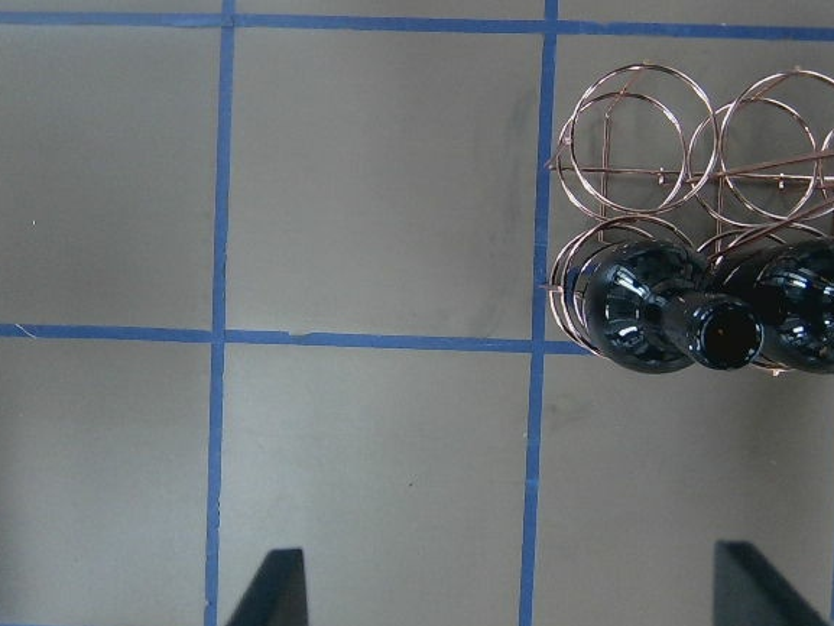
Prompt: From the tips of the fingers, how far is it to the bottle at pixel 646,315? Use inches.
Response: 7.9 in

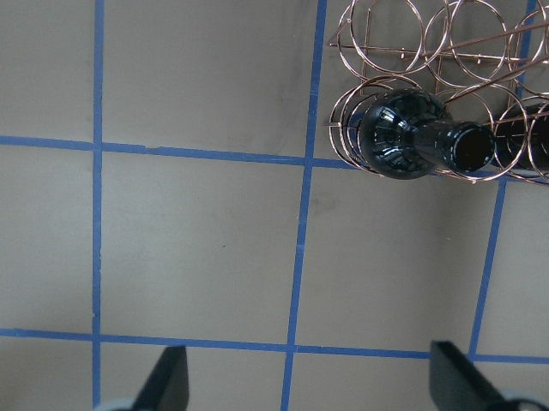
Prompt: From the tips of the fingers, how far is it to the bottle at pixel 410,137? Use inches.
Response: 7.0 in

